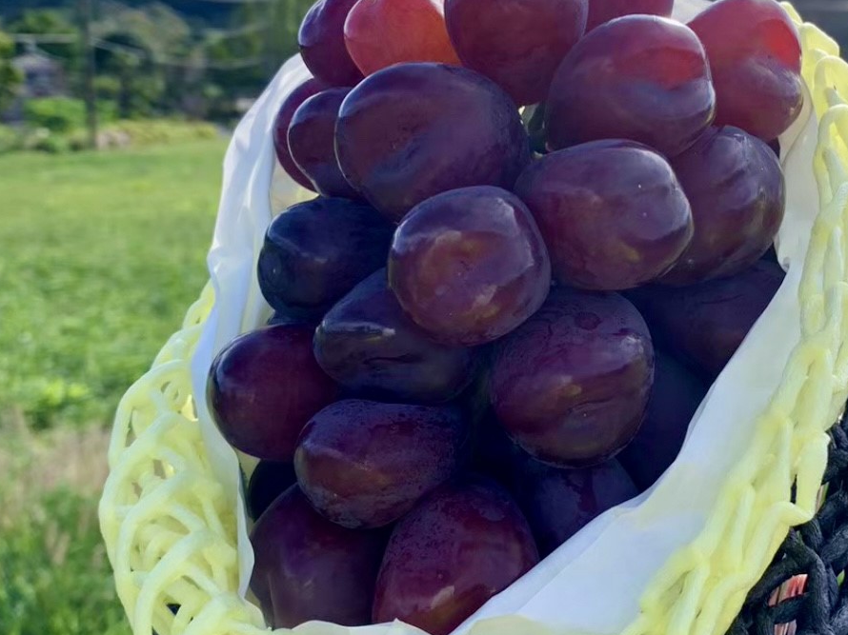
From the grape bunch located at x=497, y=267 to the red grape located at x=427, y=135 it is 0.030 m.
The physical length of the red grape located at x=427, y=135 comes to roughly 0.034 m.
